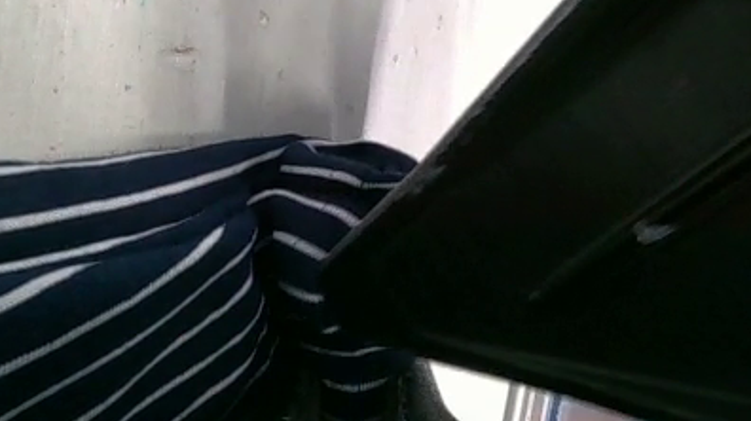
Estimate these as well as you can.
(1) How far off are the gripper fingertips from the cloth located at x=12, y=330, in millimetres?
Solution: Approx. 74 mm.
